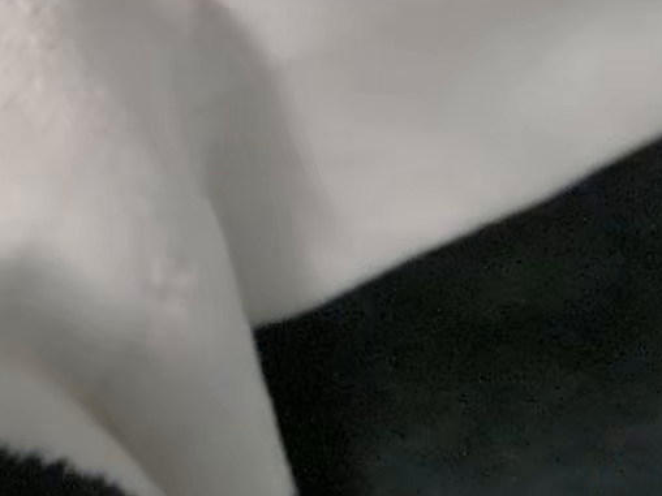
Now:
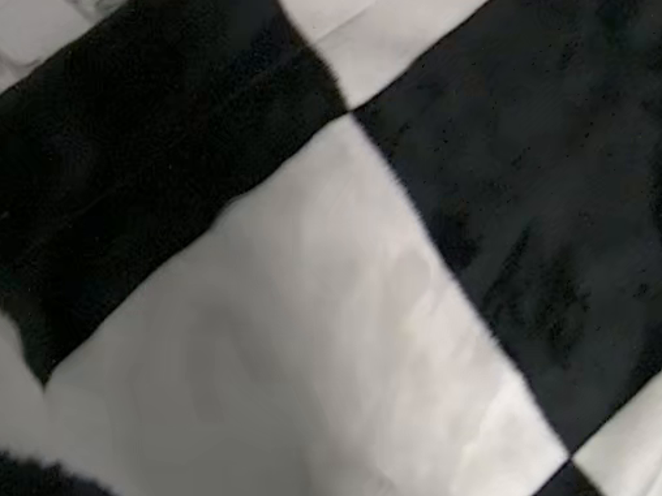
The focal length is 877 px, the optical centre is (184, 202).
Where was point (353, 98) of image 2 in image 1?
out of view
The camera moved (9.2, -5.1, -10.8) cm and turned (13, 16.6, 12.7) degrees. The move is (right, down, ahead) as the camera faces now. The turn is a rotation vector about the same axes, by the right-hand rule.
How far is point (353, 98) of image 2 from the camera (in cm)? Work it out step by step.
Match in image 1: out of view, so can't triangulate
Depth ≈ 30.6 cm
